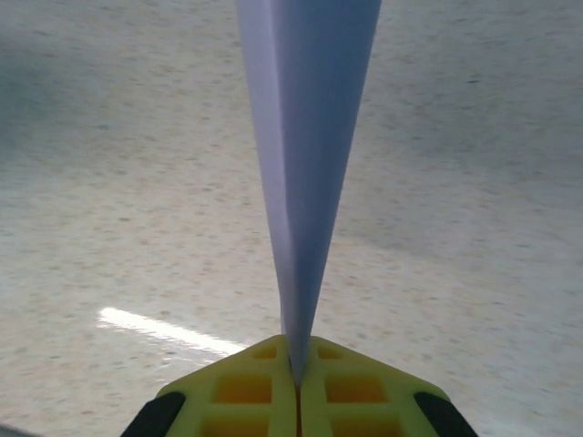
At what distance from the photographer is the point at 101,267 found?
0.28 meters

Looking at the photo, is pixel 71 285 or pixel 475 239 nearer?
pixel 475 239

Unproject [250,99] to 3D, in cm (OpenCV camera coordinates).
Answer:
(-3.0, -8.9, 25.9)

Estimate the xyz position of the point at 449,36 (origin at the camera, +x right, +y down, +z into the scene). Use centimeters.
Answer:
(11.5, -13.6, 26.0)

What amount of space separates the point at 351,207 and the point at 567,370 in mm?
197

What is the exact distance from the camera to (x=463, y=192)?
0.855ft

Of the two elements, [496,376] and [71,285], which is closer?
[496,376]

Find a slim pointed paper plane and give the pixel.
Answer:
(310, 137)

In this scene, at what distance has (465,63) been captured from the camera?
0.851 feet

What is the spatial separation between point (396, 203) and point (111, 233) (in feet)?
0.73

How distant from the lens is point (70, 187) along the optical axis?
0.924ft

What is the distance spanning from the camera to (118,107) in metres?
0.28

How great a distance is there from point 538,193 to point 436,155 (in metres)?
0.08

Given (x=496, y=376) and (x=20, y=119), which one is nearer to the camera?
(x=496, y=376)

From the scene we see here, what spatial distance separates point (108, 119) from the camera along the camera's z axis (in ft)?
0.91

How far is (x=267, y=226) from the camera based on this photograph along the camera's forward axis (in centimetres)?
27.1

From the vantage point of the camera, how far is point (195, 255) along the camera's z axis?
0.28 m

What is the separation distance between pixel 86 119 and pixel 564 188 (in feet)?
1.20
